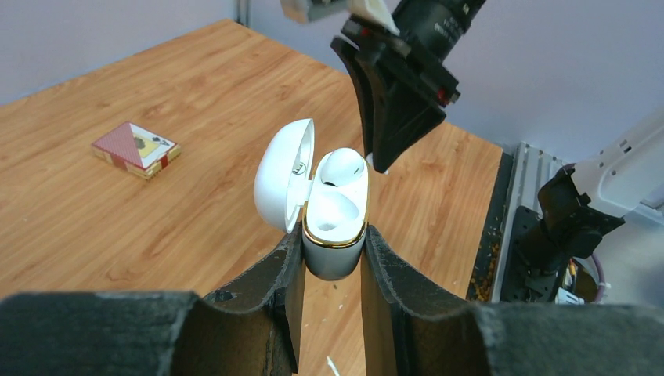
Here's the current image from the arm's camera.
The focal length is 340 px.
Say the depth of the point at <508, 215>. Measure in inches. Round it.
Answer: 22
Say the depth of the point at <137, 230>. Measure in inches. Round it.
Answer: 16
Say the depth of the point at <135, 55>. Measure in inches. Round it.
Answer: 25
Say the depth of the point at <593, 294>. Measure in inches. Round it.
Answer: 19
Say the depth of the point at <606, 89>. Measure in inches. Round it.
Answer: 24
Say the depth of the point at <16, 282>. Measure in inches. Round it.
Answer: 14
